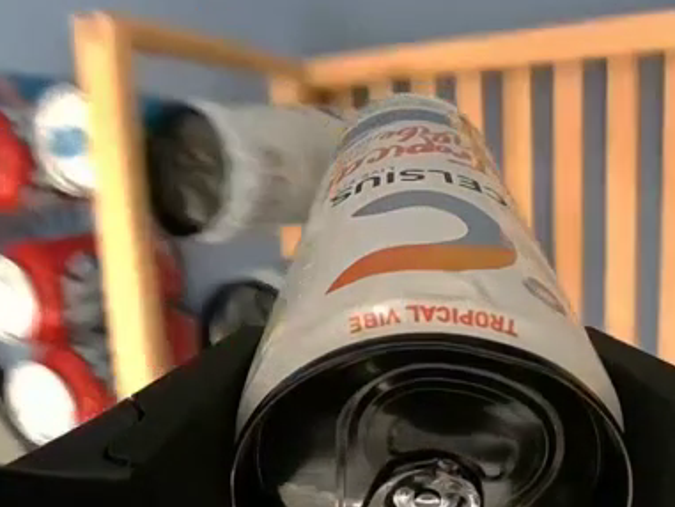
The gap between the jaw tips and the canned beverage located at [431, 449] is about 0.034 metres.
